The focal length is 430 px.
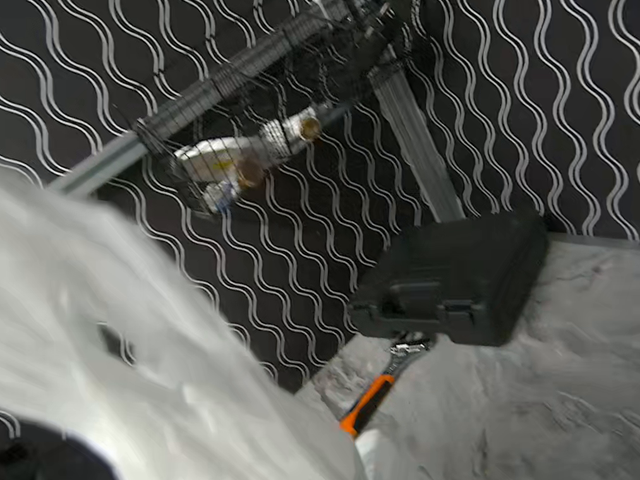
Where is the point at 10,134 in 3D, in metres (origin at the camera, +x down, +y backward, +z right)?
(-0.106, -0.496, -0.342)

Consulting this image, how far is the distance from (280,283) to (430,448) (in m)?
0.33

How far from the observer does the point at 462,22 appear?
1.892 ft

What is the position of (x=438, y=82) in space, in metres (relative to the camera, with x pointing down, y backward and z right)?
(-0.218, -0.664, 0.179)

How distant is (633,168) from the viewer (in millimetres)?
482

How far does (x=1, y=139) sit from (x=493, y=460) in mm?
600

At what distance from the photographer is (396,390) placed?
0.51 m

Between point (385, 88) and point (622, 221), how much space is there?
1.257 ft

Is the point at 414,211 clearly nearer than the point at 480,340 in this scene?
No

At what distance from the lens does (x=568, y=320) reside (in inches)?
17.75

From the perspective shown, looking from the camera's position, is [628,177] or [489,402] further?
[628,177]

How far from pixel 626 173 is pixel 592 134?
0.188 feet

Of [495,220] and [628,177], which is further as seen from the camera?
[495,220]

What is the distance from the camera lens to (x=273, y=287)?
656mm

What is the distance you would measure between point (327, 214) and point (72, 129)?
354 millimetres

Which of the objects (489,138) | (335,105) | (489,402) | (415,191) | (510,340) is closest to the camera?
(489,402)

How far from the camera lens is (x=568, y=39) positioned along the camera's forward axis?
0.48m

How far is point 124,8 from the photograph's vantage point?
53.8 centimetres

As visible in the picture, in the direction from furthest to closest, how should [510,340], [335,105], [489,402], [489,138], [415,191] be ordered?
1. [415,191]
2. [489,138]
3. [335,105]
4. [510,340]
5. [489,402]

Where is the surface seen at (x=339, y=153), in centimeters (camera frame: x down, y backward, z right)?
(-12.5, -69.0, 3.2)

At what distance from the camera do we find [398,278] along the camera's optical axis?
59.6 cm

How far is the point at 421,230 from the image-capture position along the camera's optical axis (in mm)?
681

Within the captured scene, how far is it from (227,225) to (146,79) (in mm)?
193
